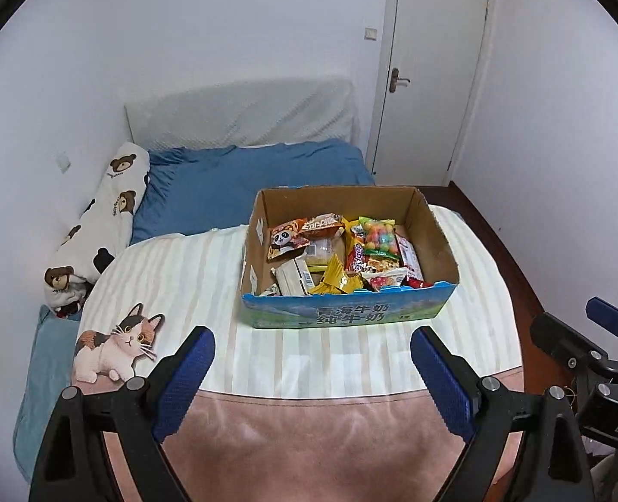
What's the depth of the white panelled door in this frame (feet)? Answer in JSON.
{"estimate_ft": 4.6}
